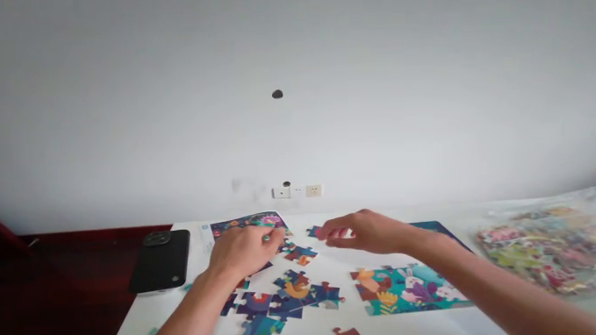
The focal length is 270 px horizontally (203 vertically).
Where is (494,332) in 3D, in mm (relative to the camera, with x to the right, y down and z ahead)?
(247, 270, 306)

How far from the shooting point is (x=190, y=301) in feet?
0.917

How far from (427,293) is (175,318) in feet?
1.131

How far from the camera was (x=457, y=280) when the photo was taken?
0.939 feet

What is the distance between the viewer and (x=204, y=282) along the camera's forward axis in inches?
12.03

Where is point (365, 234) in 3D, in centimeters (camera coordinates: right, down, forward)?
(9.4, 12.3, 37.0)

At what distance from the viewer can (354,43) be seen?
1220mm

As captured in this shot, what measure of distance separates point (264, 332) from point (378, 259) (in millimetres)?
241

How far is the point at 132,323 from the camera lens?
31.4cm

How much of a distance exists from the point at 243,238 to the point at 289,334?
0.575 ft

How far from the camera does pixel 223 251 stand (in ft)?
1.167

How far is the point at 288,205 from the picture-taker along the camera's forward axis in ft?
4.822

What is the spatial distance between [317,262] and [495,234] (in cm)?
31.6

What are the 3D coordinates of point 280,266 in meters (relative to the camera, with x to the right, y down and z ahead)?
(-0.029, 0.221, 0.426)

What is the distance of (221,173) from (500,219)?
3.930ft

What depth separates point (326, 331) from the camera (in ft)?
0.988

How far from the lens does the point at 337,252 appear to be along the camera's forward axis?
46.2 cm
